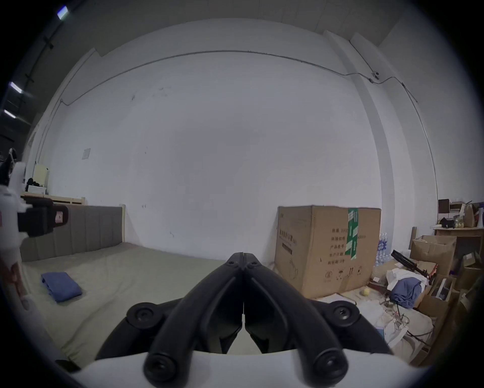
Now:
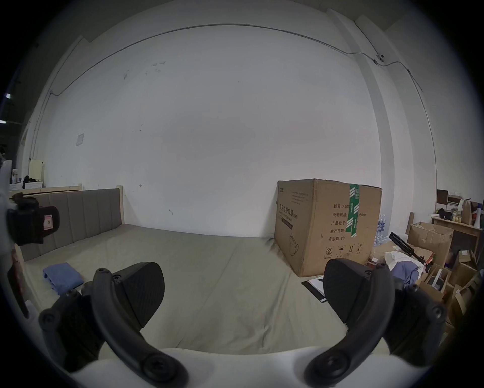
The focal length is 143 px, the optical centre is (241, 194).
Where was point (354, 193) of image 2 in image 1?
[353, 216]
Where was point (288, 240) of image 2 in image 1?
[288, 265]
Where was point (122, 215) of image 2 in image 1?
[123, 233]
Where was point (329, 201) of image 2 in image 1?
[327, 226]
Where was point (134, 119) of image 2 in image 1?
[139, 139]
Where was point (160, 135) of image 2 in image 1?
[164, 158]
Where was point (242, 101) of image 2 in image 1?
[243, 127]
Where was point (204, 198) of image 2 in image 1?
[205, 222]
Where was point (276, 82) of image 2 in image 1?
[276, 108]
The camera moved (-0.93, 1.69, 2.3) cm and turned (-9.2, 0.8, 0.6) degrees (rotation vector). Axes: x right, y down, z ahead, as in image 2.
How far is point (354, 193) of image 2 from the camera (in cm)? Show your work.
Match in image 1: (353, 216)
Lens distortion: too large to triangulate
Depth by eye ~ 59.3 cm
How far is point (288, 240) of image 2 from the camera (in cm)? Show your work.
Match in image 1: (288, 265)
Lens distortion: too large to triangulate
Depth by eye ~ 85.5 cm
